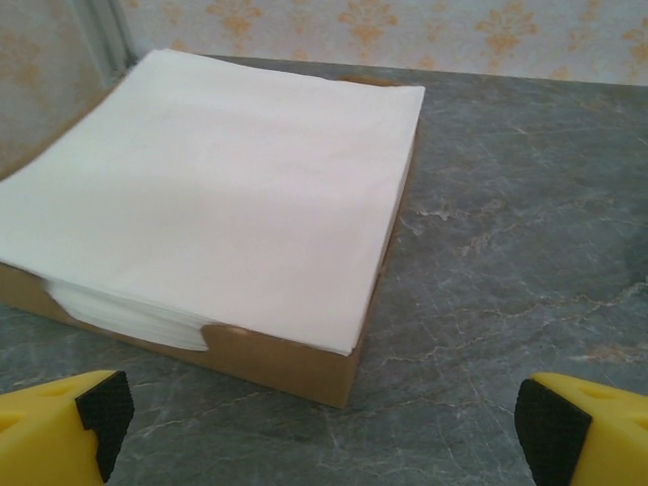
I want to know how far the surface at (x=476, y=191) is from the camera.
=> 29.2 cm
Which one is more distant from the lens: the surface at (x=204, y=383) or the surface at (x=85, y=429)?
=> the surface at (x=204, y=383)
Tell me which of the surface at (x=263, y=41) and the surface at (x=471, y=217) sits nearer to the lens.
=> the surface at (x=471, y=217)
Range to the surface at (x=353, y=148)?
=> 22.3 cm
